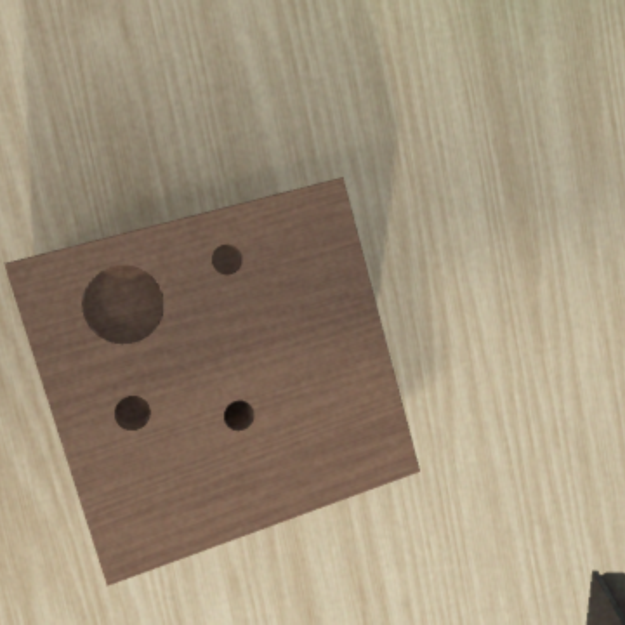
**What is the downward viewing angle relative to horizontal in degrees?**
~76°

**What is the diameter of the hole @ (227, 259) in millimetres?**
~9 millimeters

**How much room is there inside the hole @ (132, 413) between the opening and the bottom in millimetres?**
~10 millimeters

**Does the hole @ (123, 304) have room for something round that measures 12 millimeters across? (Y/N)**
Y

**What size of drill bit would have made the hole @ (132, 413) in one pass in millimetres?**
~10 millimeters

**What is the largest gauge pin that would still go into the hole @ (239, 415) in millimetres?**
~9 millimeters

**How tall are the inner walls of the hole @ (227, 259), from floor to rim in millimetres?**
~6 millimeters

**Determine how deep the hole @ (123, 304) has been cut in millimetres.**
~9 millimeters

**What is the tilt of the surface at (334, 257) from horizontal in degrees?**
~0°

